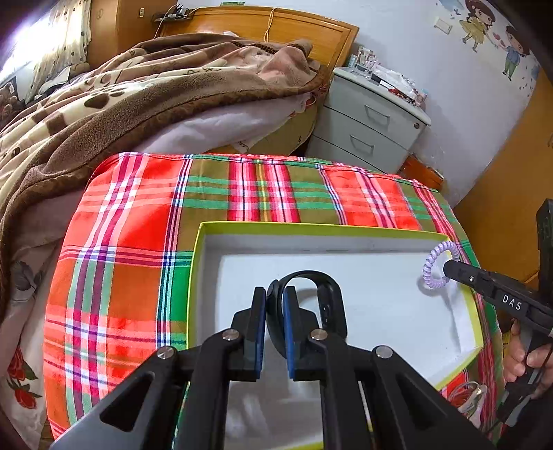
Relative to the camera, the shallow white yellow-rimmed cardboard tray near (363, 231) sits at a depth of 6.9 inches.
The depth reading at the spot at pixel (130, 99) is 9.7 inches.
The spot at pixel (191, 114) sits 12.4 inches from the camera.
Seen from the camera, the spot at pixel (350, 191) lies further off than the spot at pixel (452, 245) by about 3.2 inches.
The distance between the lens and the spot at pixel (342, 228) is 6.6 inches.
